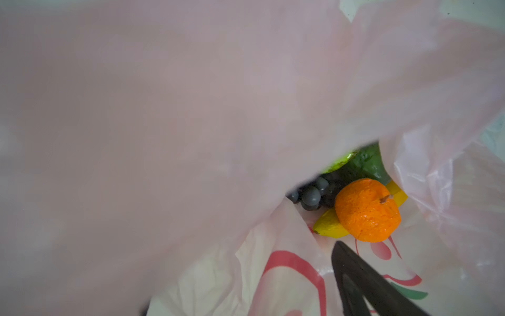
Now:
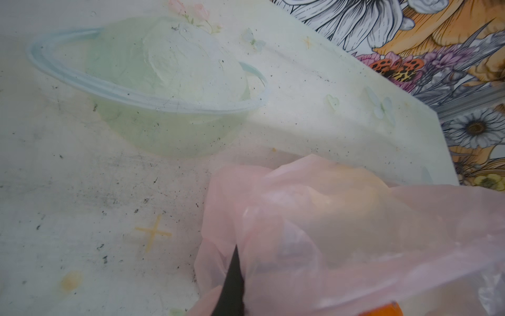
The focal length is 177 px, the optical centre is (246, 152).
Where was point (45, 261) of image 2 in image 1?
out of view
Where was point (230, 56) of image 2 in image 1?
out of view
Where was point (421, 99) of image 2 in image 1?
out of view
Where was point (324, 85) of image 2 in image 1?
out of view
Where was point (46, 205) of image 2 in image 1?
out of view
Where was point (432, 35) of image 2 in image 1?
out of view
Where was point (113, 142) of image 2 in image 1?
out of view
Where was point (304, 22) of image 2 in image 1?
out of view
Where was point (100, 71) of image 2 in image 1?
out of view
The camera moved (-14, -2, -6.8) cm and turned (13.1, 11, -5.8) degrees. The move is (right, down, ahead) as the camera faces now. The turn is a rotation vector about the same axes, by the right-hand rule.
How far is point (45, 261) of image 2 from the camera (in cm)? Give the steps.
In image 1: out of view, so can't triangulate
Depth ≈ 13.9 cm
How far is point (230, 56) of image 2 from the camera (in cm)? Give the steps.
In image 1: out of view, so can't triangulate
Depth ≈ 28.0 cm
